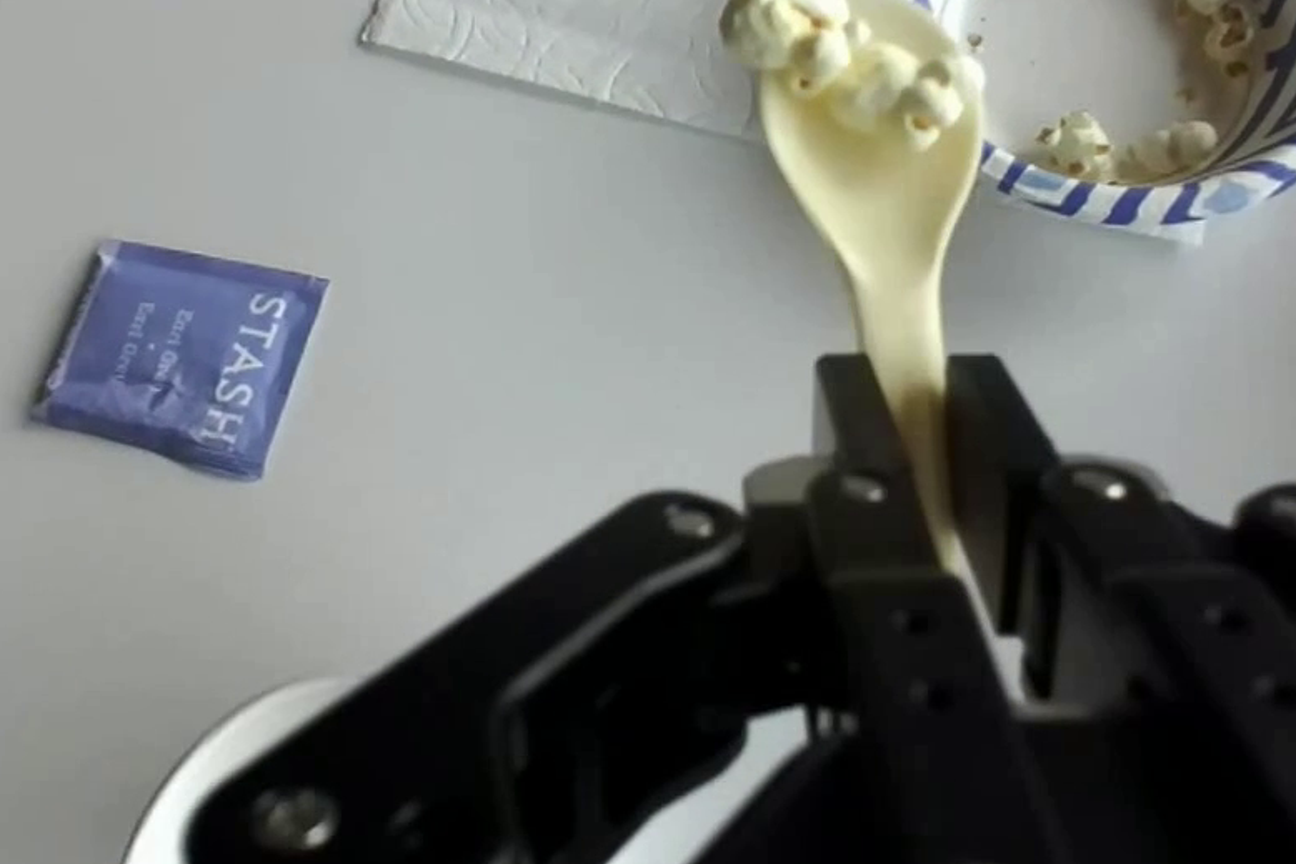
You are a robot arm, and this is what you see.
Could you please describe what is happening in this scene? A gripper is holding a spoon with some popcorn on it above a tabletop. Nearby are a patterned bowl with a few more pieces of popcorn, a folded paper towel and a Stash Earl Grey tea packet. Part of a rounded object is also visible behind the gripper at the bottom left.
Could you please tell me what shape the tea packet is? The tea packet is roughly square.
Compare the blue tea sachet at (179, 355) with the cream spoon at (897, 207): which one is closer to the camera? cream spoon
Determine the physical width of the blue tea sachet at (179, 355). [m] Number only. 0.075
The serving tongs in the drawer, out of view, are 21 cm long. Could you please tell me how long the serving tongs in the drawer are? 21 cm long.
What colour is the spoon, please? The spoon is a pale creamy yellow.
